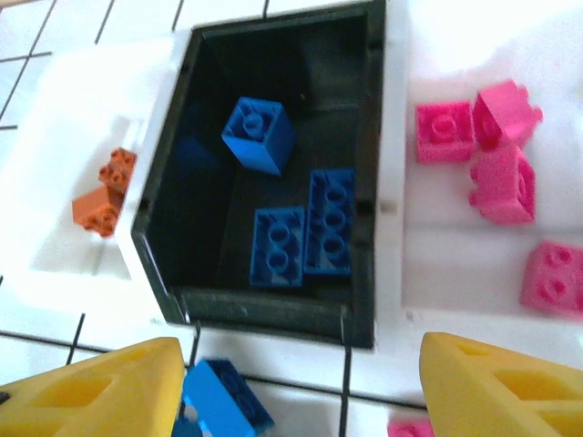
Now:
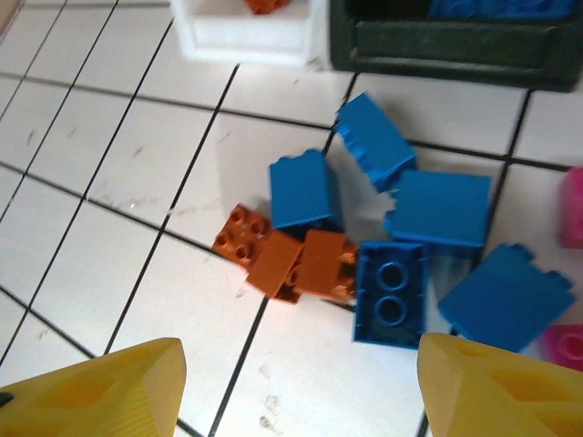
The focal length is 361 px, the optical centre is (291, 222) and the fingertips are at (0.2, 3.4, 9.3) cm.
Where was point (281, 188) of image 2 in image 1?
out of view
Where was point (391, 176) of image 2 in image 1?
out of view
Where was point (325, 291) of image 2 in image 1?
out of view
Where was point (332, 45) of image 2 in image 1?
[163, 312]
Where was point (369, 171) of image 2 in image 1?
out of view
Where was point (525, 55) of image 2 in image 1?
[330, 327]
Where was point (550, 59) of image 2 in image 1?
[350, 331]
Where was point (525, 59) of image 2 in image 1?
[331, 330]
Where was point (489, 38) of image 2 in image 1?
[297, 313]
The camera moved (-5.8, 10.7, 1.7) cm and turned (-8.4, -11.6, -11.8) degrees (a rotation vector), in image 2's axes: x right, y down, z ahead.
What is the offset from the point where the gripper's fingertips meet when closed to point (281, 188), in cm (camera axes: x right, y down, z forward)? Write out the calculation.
Same point in image 1: out of view, so can't triangulate
Depth by eye: about 19.5 cm
Right of the camera = (x - centre x) * depth / focal length = (281 - 291) * 19.5 / 361 = -0.5 cm
Down from the camera = (y - centre y) * depth / focal length = (188 - 222) * 19.5 / 361 = -1.8 cm
From the fingertips = (right, down, depth) - fingertips = (-0.5, -1.8, 19.5) - (0.2, 3.4, 9.3) = (-0.7, -5.2, 10.2) cm
Would closing now pinch that exact spot? no
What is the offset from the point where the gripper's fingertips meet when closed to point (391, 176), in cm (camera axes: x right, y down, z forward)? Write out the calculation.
Same point in image 1: out of view, so can't triangulate
Depth by eye: about 17.8 cm
Right of the camera = (x - centre x) * depth / focal length = (391 - 291) * 17.8 / 361 = 4.9 cm
Down from the camera = (y - centre y) * depth / focal length = (176 - 222) * 17.8 / 361 = -2.3 cm
From the fingertips = (right, down, depth) - fingertips = (4.9, -2.3, 17.8) - (0.2, 3.4, 9.3) = (4.7, -5.7, 8.5) cm
Would closing now pinch that exact spot? no
